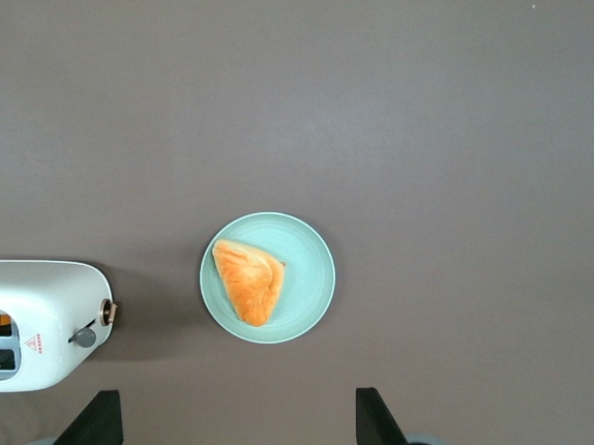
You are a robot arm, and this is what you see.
How far laterally do the gripper fingers have to travel to be aligned with the small grey nub at (86, 337)?
21.0 cm to the left
What's the horizontal offset of the toaster at (15, 323) from the tool tip in this view?
28.4 cm to the left
Tell me the along-axis distance from the gripper's tips to the toaster at (15, 323).
29.5 cm
Depth reading at the small grey nub at (86, 337)?
47.9 cm
